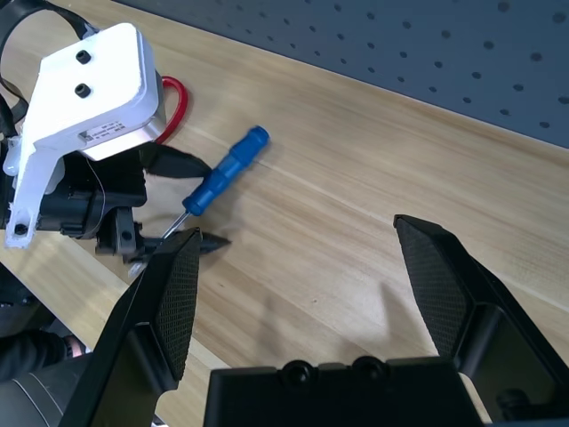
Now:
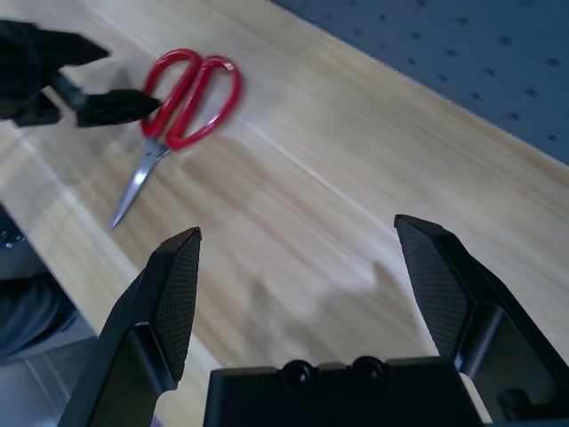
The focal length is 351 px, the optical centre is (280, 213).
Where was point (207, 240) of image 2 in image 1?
hidden
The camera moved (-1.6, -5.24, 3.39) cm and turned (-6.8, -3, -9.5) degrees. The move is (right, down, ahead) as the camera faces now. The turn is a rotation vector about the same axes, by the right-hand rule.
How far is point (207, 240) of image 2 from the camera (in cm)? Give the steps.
Same point in image 1: hidden, so can't triangulate
Depth ≈ 26.0 cm
